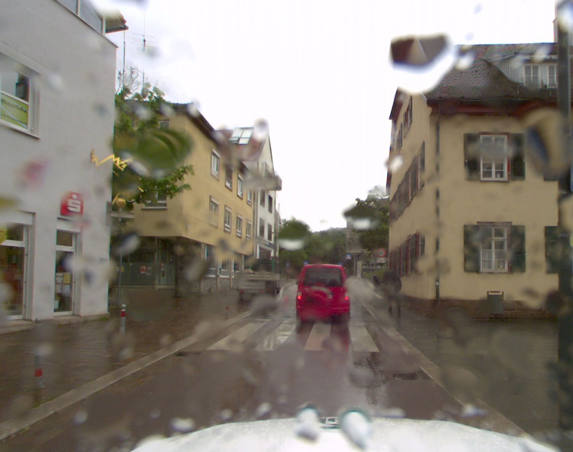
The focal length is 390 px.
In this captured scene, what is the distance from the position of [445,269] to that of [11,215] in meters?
12.0

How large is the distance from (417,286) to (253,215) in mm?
25680

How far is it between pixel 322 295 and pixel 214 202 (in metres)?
17.6

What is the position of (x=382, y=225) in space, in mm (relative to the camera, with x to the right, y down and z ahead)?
(7123, 20, 28104)

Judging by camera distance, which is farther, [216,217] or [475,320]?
[216,217]

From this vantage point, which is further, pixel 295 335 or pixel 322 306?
pixel 322 306

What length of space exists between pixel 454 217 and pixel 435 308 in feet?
10.1

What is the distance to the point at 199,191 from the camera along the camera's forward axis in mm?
25148

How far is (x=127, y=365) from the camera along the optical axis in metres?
6.83

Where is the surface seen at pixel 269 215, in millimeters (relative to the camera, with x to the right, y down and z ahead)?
(-1610, -945, 44313)

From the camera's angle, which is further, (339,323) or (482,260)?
(482,260)

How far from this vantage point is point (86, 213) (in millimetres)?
11985

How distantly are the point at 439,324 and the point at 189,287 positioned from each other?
17231 mm

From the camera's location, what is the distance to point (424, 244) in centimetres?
1325

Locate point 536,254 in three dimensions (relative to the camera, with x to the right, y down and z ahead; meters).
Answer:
(8.26, 0.92, 12.00)

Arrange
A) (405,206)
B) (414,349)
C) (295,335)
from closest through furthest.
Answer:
(414,349) → (295,335) → (405,206)

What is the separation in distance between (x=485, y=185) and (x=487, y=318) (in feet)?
14.4

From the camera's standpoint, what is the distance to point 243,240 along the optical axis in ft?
114

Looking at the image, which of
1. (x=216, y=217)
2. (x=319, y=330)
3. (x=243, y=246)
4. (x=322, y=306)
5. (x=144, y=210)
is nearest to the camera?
(x=319, y=330)

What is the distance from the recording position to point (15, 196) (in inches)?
401

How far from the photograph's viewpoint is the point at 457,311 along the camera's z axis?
39.6 ft

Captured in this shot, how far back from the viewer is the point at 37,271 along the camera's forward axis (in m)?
10.5

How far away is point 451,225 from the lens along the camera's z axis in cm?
1255
